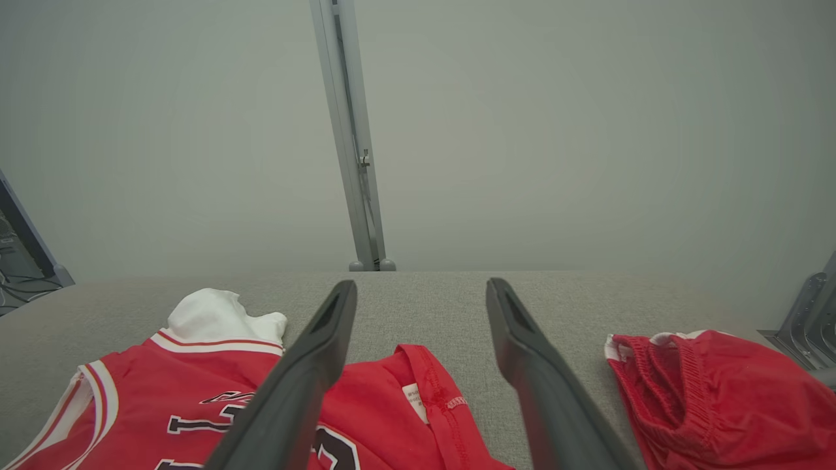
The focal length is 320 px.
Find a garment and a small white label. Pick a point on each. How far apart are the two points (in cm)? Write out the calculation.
Garment: pixel (729, 410), depth ≈ 20.5 cm
Small white label: pixel (410, 390), depth ≈ 24.3 cm
Difference in the image plane ≈ 21.4 cm
Depth difference = 24.3 − 20.5 = 3.8 cm
Total distance = √(difference in the image plane² + depth difference²) = √(21.4² + 3.8²) = 21.7 cm
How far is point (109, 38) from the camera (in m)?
0.624
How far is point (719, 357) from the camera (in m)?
0.242
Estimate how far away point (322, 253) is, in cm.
80.7
